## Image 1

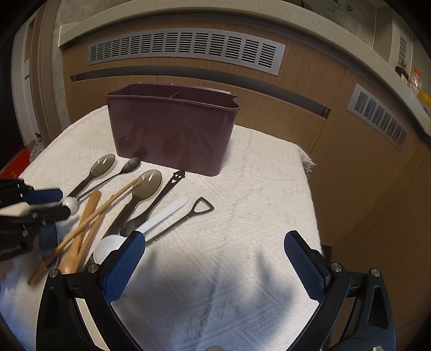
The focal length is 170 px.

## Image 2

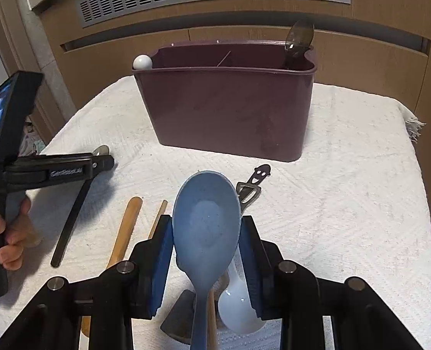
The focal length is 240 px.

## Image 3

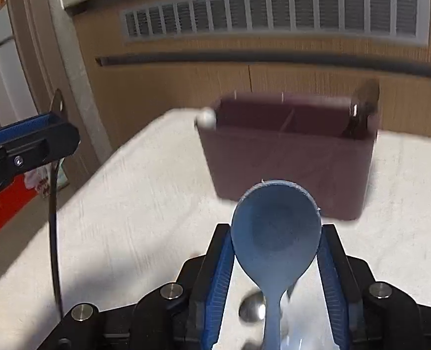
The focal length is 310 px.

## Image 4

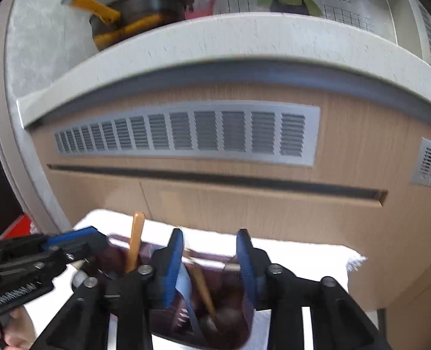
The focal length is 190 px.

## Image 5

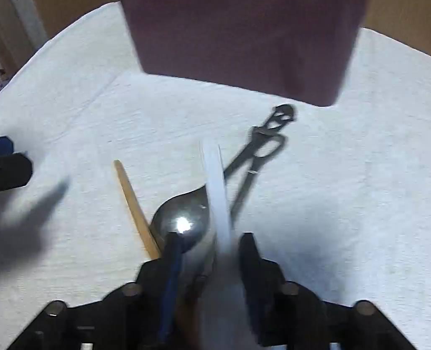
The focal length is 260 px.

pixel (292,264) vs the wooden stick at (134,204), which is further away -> The wooden stick at (134,204)
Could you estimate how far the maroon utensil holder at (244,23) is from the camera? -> 147 millimetres
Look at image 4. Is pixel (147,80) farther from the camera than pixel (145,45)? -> Yes
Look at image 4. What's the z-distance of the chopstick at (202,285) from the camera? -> 162 millimetres
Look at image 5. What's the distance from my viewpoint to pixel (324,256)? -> 121 millimetres
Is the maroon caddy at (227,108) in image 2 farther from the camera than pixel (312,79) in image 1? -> No
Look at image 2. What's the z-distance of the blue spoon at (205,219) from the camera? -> 114 millimetres
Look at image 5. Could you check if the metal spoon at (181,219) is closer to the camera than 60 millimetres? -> No
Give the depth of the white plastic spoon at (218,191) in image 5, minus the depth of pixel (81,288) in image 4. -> 83 millimetres
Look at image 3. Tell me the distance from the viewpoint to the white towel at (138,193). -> 426 millimetres
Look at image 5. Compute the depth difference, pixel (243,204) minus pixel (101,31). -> -154 millimetres
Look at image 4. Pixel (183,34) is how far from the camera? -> 166 millimetres
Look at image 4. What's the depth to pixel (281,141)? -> 226 millimetres
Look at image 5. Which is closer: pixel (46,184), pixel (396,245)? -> Pixel (396,245)
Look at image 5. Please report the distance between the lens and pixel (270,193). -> 144 millimetres
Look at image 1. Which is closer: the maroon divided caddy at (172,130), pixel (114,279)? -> Pixel (114,279)
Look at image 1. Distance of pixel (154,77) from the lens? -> 355 millimetres
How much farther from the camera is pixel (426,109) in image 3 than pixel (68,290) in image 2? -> 307 millimetres
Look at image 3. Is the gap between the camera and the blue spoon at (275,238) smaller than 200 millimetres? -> Yes
